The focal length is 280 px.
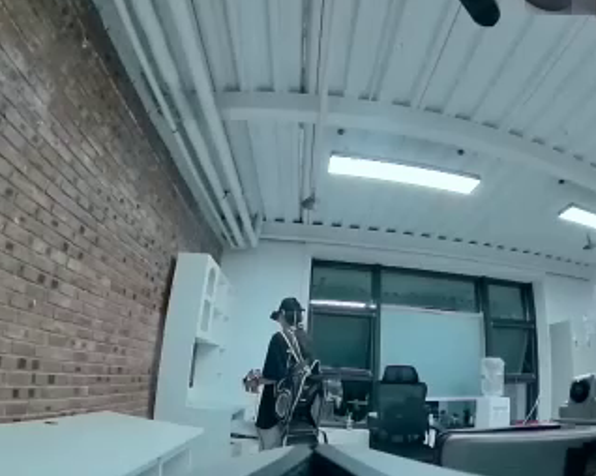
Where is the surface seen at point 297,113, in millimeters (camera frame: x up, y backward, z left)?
(873, -1990, 9)

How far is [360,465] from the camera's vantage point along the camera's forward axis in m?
0.074

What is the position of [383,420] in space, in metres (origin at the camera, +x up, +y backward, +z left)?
(-1.594, -2.093, -0.768)

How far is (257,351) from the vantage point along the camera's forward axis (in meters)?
2.928

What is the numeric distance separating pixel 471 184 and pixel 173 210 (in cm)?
234.9

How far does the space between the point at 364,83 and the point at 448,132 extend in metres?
0.687

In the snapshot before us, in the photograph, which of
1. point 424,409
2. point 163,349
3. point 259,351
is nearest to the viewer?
point 163,349

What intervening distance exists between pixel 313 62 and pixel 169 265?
1.813m

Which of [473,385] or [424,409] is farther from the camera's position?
[473,385]

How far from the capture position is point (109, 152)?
1430 millimetres

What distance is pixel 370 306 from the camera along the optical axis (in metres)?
3.500

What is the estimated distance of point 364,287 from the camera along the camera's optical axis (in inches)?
143.06

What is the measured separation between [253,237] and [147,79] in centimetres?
201.1

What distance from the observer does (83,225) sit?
1.244 meters

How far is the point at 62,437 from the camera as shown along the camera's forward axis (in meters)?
0.685

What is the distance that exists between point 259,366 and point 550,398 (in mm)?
3965

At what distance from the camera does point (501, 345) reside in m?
3.221

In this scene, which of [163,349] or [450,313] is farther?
[450,313]

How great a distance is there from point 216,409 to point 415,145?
2620 mm

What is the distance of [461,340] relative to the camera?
10.713 ft

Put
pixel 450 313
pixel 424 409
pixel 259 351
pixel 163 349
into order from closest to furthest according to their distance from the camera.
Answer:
pixel 163 349 → pixel 424 409 → pixel 259 351 → pixel 450 313

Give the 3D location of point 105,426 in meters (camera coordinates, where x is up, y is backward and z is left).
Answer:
(-0.789, -0.943, 0.885)

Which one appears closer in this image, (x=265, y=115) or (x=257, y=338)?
(x=265, y=115)
